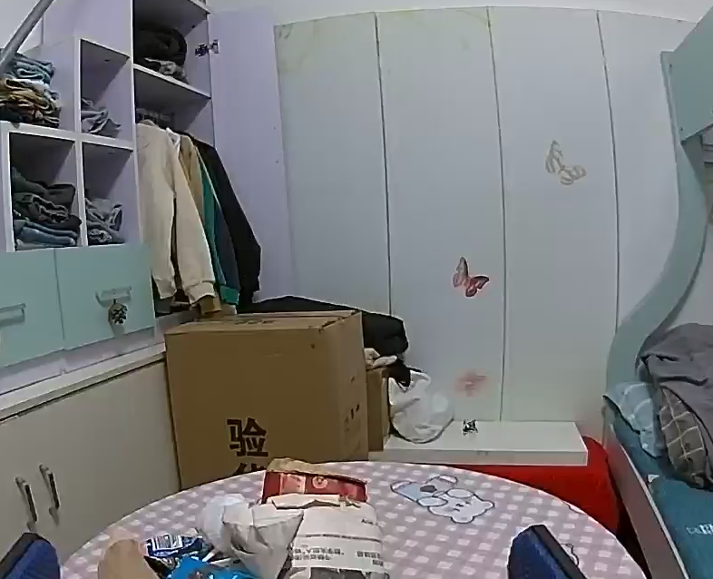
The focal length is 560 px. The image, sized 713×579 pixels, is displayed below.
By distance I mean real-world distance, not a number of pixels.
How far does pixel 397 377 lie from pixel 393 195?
62.0 cm

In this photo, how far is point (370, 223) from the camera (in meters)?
1.954

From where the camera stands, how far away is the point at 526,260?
1.842 metres

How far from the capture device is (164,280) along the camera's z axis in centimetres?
151.1

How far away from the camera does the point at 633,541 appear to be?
135.9 centimetres

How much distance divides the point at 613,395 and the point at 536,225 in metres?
0.621

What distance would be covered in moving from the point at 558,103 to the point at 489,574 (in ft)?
5.577

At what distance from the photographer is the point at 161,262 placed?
1504mm

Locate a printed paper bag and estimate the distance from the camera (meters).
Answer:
(333, 553), 0.439 meters

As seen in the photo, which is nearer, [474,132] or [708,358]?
[708,358]

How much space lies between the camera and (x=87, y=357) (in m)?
1.233

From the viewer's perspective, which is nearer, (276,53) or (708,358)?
(708,358)

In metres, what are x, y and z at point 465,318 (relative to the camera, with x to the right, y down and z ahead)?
(0.376, 0.091, 1.902)

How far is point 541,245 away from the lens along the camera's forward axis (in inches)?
71.90

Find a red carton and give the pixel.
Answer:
[315,485]

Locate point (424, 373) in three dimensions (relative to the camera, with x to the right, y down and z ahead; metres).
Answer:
(0.242, 0.289, 1.944)

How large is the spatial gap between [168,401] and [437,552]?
1.058 m

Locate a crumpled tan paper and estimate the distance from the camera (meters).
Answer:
[126, 575], 0.386 meters

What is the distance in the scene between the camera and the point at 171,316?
160.5cm

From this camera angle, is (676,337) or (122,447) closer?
(122,447)
